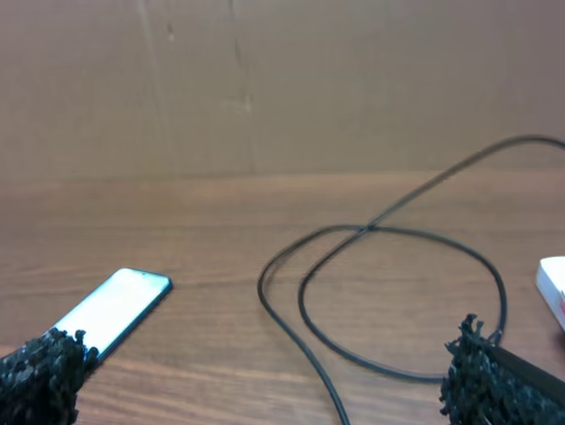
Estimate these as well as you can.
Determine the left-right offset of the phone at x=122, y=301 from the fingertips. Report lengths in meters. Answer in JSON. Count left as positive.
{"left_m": 0.150}
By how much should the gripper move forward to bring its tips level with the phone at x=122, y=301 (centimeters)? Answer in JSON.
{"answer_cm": 24.0}
